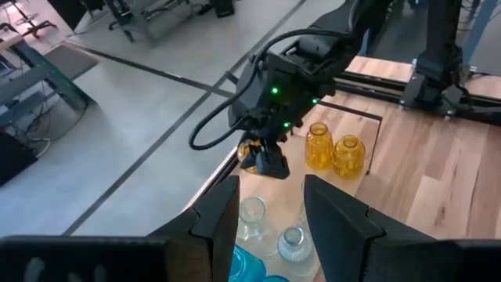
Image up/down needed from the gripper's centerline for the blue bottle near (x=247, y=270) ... Down
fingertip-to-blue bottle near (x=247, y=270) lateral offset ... 1.7 centimetres to the left
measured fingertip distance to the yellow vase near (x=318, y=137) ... 41.5 centimetres
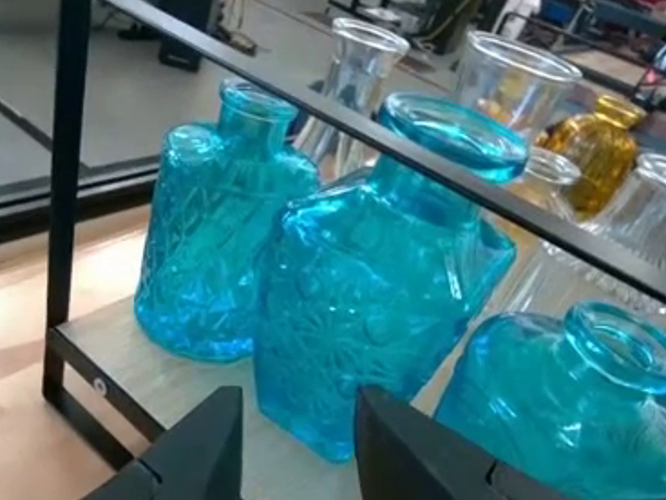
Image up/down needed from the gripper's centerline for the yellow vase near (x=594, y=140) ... Up
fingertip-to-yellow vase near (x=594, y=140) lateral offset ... 21.7 centimetres to the right
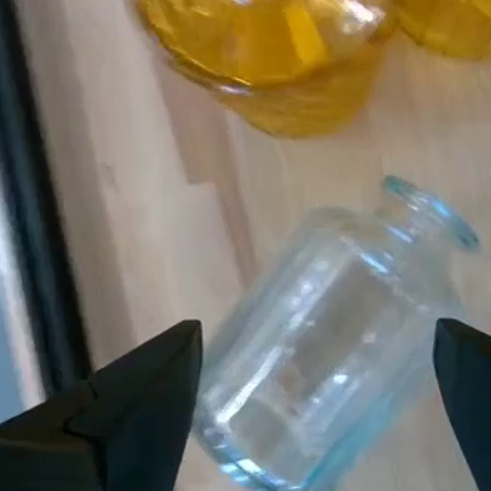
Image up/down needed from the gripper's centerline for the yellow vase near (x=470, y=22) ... Up
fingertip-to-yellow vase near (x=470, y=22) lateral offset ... 4.8 centimetres to the right
